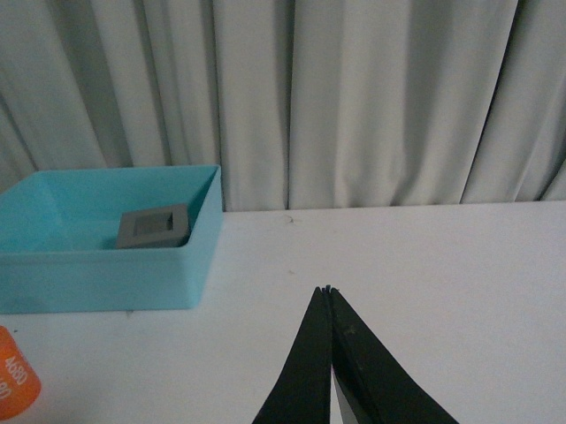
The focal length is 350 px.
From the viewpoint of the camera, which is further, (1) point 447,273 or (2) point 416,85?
(2) point 416,85

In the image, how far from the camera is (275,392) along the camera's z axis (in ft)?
0.207

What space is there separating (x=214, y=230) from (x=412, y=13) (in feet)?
1.393

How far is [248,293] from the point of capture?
1.574 feet

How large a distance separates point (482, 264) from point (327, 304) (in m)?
0.516

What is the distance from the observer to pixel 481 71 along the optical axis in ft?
1.679

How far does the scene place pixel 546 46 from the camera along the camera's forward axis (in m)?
0.492

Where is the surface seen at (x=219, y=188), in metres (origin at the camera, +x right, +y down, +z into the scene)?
(-0.106, -0.046, 0.588)

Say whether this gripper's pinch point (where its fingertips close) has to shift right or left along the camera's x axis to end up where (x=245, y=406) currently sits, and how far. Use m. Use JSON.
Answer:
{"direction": "left", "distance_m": 0.045}

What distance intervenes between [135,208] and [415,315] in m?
0.481

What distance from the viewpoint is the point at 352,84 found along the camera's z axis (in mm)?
529

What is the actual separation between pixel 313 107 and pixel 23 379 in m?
0.482

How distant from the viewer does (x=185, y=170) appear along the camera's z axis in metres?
0.580

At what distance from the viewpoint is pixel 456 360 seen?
1.256ft

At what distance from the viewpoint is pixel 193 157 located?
0.583m

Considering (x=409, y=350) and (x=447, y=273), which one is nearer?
(x=409, y=350)

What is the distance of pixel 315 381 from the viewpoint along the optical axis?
0.214 feet

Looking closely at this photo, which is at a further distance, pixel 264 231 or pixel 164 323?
pixel 264 231

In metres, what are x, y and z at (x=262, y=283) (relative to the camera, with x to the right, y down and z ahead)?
(-0.030, 0.095, 0.494)

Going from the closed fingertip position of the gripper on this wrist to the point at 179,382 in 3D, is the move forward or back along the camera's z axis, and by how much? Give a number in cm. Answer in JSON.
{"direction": "forward", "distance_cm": 27.0}

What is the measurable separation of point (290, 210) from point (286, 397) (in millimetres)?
599

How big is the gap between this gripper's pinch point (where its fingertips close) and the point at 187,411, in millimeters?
314

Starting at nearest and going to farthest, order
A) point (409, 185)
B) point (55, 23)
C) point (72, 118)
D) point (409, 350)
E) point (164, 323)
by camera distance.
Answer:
point (409, 350), point (164, 323), point (55, 23), point (72, 118), point (409, 185)

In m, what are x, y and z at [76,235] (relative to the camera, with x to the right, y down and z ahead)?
(-0.356, 0.033, 0.601)

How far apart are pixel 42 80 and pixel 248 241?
38.7 cm

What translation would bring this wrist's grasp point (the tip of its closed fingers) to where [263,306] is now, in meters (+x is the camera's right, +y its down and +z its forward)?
(-0.034, 0.096, 0.358)

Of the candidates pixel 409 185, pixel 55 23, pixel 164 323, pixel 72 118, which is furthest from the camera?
pixel 409 185
